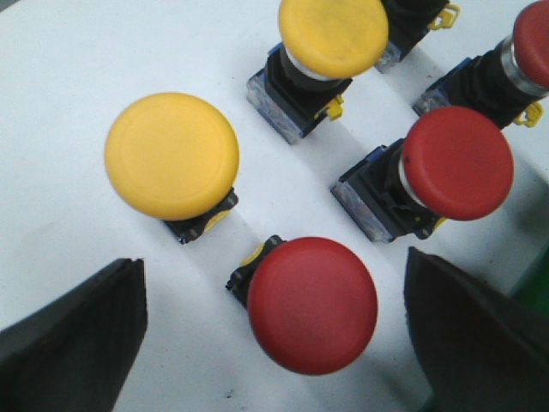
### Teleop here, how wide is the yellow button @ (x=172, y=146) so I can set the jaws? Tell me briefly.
roughly 3.8 centimetres

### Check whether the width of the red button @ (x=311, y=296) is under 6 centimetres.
yes

